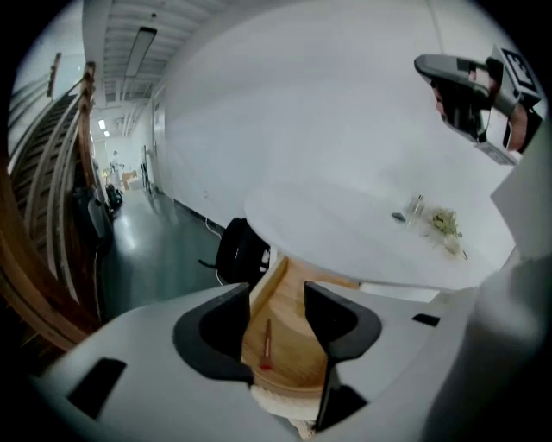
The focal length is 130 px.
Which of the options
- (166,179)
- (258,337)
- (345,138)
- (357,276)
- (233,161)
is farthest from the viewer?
(166,179)

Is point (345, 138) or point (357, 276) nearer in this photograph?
point (357, 276)

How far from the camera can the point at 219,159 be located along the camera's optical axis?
103.8cm

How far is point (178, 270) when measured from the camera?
104.5 centimetres

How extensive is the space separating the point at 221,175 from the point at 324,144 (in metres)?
0.904

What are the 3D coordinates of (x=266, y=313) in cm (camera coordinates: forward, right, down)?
(30.4, -2.3, 24.9)

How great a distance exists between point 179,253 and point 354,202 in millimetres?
1594

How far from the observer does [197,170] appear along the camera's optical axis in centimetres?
127.9

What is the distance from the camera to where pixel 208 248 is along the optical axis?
1.279 meters

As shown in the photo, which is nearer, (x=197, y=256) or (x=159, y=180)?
(x=197, y=256)

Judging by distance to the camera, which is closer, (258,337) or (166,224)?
(258,337)

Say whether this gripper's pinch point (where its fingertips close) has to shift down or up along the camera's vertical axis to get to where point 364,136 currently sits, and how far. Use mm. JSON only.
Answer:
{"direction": "up", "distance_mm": 452}

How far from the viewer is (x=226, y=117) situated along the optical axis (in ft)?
2.727

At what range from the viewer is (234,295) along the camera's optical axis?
3.35 inches

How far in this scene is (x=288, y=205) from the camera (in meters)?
0.349

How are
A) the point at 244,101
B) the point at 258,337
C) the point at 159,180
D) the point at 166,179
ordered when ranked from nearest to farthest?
the point at 258,337 < the point at 244,101 < the point at 166,179 < the point at 159,180

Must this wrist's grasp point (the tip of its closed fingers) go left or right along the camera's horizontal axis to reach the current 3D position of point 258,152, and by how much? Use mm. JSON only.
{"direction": "left", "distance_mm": 120}

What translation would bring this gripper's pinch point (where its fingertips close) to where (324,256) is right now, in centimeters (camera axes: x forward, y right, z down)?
(8.2, 7.0, 0.3)

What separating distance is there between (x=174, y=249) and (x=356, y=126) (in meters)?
1.877

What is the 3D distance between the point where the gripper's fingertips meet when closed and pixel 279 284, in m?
0.313

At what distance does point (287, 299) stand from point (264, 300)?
0.071 meters

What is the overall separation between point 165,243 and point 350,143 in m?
2.004

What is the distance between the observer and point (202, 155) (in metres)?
1.152

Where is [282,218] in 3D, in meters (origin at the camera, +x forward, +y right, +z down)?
(0.282, 0.017, -0.004)

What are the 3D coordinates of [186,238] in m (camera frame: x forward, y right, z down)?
(1.390, -1.063, 0.218)

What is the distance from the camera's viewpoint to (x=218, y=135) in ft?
3.086

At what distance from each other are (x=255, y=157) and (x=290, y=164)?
267mm
